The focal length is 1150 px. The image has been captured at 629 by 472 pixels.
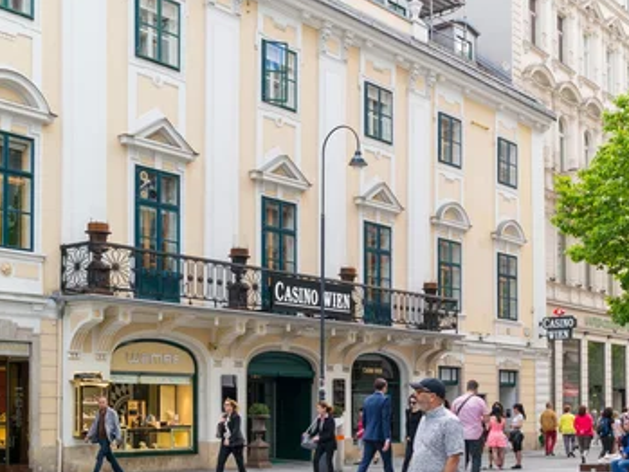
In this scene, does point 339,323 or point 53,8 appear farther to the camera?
point 339,323

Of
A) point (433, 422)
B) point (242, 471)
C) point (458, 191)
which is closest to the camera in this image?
point (433, 422)

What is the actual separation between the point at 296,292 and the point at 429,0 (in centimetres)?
1565

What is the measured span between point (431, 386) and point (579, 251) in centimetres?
2225

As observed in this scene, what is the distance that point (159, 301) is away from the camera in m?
22.0

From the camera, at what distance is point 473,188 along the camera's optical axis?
1350 inches

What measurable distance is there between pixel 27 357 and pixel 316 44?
11.7 meters

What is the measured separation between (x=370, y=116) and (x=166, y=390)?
33.1 feet

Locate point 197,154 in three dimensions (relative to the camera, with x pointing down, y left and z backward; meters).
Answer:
(-1.75, 2.50, -24.52)

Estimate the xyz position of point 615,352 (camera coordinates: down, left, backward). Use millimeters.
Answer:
(4430, -11466, -43620)

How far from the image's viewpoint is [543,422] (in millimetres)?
32179

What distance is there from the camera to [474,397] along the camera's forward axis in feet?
55.8

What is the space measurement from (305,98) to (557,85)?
15.9m

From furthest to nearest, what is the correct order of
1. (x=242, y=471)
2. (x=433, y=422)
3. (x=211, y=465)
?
1. (x=211, y=465)
2. (x=242, y=471)
3. (x=433, y=422)

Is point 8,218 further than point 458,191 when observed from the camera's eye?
No

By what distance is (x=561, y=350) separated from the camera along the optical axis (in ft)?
128

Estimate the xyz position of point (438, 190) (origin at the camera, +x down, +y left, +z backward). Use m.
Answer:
(-1.30, -3.52, -32.56)

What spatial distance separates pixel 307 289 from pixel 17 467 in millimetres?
7905

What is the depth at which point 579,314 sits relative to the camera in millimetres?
40822

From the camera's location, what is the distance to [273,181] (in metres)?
26.5

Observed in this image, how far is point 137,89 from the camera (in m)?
23.4

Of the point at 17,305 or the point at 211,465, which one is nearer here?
the point at 17,305

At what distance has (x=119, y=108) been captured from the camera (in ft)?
75.3
